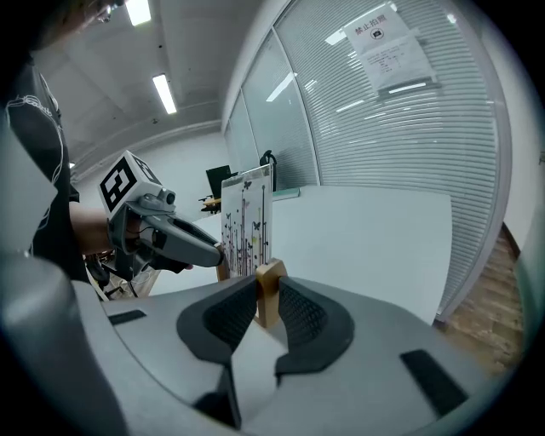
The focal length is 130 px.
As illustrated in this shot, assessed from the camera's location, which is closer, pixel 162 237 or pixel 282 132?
pixel 162 237

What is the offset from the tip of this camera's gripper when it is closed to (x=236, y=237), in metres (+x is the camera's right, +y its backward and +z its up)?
(-0.031, -0.034, 0.029)

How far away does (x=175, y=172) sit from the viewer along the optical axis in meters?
3.138

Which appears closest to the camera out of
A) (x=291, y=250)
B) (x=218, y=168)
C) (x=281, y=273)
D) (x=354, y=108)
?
(x=281, y=273)

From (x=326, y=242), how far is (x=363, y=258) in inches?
3.89

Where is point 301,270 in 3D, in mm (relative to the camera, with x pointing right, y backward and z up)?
(61, -241, -109)

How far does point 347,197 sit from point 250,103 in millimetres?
1918

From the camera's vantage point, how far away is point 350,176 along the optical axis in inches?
28.89

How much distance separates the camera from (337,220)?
0.381 meters

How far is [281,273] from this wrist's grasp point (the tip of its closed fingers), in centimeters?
1.9

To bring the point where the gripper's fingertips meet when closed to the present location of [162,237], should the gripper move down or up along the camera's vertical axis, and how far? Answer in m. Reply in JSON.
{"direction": "up", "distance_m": 0.028}

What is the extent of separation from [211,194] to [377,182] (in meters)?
3.936

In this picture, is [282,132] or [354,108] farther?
[282,132]

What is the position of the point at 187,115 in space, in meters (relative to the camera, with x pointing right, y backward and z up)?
(-2.233, -2.596, 2.727)

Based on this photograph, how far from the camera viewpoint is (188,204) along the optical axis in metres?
3.462

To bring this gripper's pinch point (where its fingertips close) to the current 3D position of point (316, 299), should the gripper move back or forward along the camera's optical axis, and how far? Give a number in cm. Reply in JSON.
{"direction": "back", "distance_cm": 4.0}

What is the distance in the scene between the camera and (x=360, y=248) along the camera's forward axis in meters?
0.242

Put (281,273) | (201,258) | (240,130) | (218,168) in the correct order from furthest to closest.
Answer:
(240,130) → (218,168) → (201,258) → (281,273)

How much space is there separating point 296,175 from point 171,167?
373.3 centimetres

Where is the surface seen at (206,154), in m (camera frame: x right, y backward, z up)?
(-1.896, -3.395, 1.829)

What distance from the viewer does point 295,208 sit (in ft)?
1.994

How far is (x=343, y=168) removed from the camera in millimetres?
759

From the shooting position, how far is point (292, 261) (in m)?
0.272

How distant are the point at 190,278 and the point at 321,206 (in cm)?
53.9

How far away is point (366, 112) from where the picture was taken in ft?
1.567

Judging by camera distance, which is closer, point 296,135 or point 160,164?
point 296,135

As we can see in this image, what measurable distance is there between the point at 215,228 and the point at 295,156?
0.994 m
